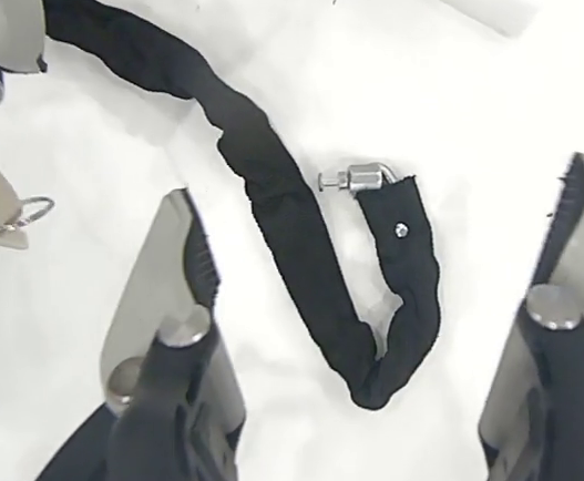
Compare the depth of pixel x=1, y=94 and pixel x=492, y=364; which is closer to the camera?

Pixel x=1, y=94, it seems.

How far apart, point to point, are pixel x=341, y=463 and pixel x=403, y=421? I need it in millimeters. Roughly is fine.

43 mm or so.

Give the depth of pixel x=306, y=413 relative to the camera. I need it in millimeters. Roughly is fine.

Roughly 318 mm from the viewpoint.

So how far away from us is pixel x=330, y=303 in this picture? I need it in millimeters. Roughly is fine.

I'd estimate 302 mm.

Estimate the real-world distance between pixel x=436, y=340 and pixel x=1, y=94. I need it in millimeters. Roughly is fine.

Just about 235 mm.

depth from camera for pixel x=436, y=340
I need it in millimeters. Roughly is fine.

Looks like 300 mm.

